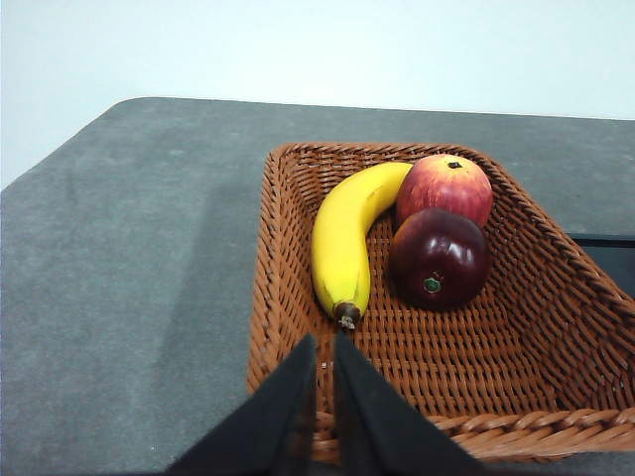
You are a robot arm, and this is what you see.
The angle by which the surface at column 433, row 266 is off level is 71°.
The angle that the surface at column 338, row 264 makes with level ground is 7°.
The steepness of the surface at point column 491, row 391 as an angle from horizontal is 2°.
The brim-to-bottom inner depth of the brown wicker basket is 5.3 centimetres.
